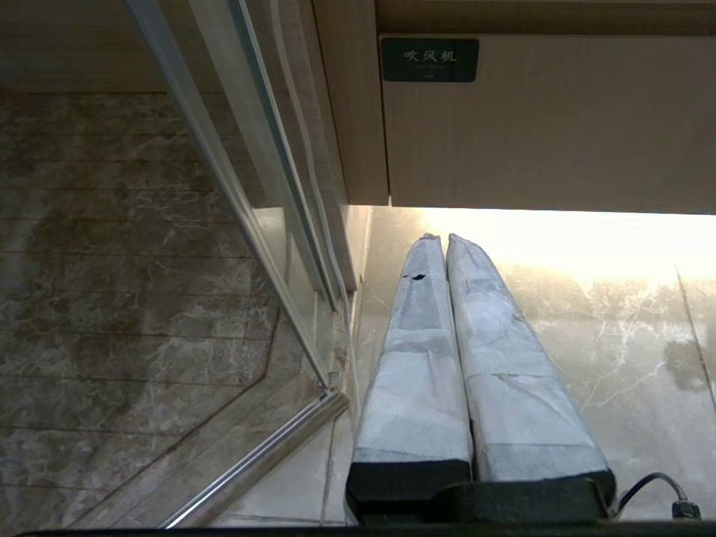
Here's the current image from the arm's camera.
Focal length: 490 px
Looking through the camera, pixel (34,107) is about 118 cm away.
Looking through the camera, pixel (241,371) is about 77 cm away.
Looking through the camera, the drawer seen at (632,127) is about 54 cm away.
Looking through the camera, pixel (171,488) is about 68 cm away.
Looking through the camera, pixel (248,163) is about 40 cm away.
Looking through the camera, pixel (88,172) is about 105 cm away.
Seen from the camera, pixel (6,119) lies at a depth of 117 cm.
